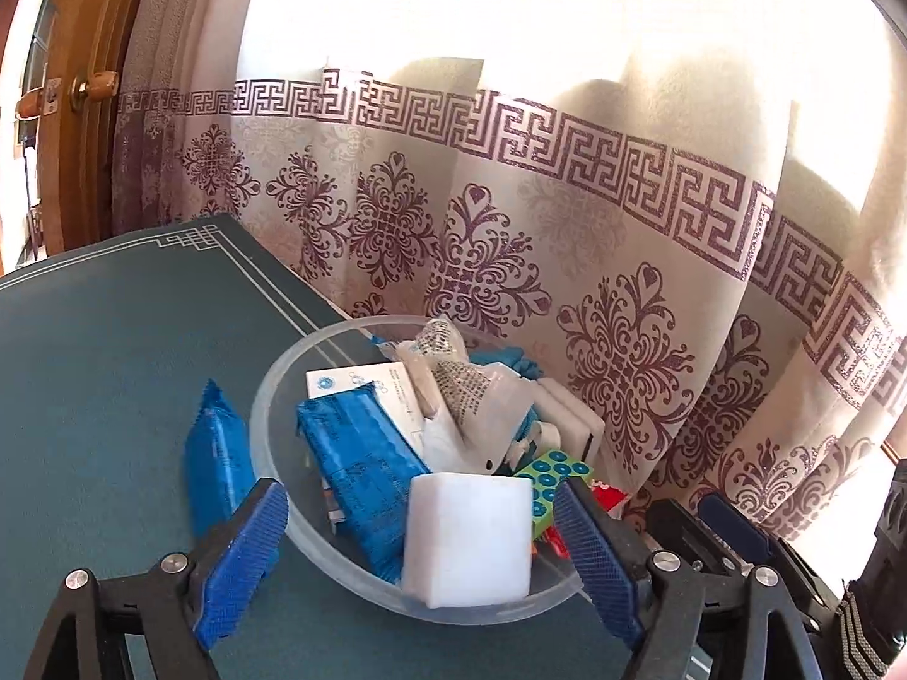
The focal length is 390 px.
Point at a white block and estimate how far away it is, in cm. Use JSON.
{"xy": [467, 541], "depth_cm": 13.1}
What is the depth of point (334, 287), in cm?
35.4
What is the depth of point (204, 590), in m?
0.06
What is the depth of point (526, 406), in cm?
18.9
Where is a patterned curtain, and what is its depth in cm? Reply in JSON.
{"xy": [546, 216], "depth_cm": 25.2}
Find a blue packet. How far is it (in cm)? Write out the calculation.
Position in the image: (359, 468)
Edges: (334, 498), (424, 464)
Apparent size = sqrt((424 - 334)**2 + (498 - 464)**2) = 96 px
Actual size ~ 4.3 cm
Distance = focal length * actual size / apparent size = 390 * 4.3 / 96 = 17.5 cm
